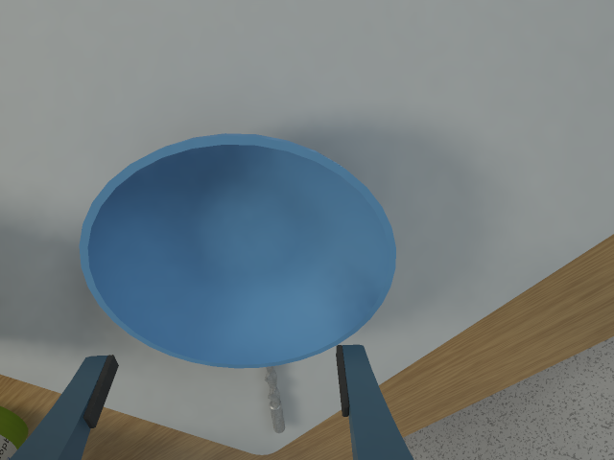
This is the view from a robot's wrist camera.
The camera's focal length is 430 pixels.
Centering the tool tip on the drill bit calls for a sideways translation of 8 millimeters right.
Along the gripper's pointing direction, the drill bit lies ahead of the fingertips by 65 millimeters.
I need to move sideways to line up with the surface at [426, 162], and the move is 80 millimeters right.
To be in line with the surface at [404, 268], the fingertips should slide 79 millimeters right.
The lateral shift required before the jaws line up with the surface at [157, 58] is 23 millimeters left.
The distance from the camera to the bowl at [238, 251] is 199 millimeters.
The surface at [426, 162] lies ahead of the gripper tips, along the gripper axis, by 70 millimeters.
